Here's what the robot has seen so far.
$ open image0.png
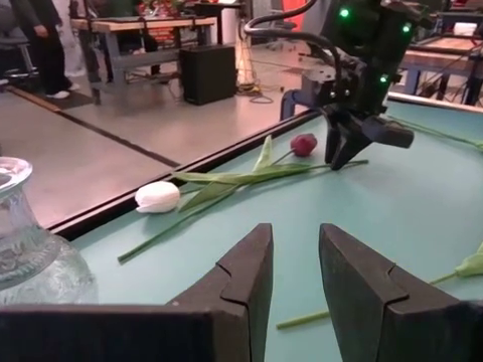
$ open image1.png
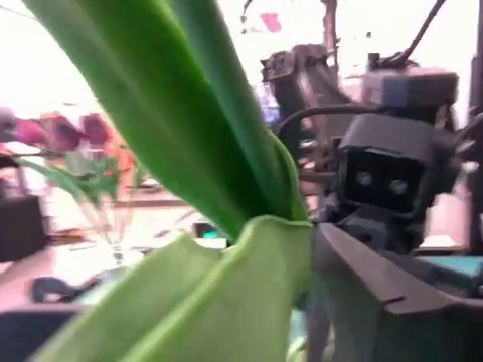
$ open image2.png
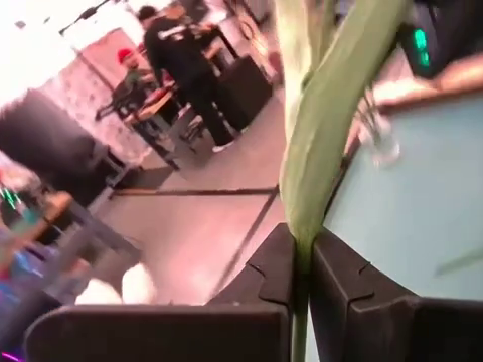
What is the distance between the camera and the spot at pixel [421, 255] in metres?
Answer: Approx. 0.49 metres
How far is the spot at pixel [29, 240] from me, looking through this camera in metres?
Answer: Approx. 2.68 metres
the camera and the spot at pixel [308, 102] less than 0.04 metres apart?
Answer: Nope
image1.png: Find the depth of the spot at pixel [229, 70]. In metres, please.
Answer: Approx. 0.11 metres
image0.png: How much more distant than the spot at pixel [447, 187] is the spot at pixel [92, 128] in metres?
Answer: Approx. 2.76 metres
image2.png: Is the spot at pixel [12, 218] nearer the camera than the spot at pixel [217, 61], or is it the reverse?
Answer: The spot at pixel [12, 218]
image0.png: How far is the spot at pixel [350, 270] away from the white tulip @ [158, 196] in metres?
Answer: Approx. 0.31 metres
